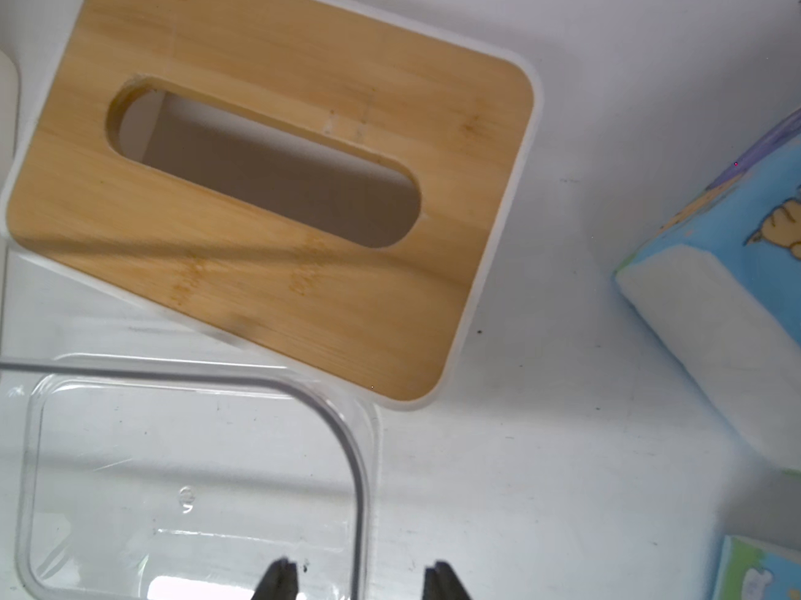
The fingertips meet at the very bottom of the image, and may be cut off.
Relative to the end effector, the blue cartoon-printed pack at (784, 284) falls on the right.
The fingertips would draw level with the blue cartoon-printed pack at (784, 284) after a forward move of 5.7 centimetres.
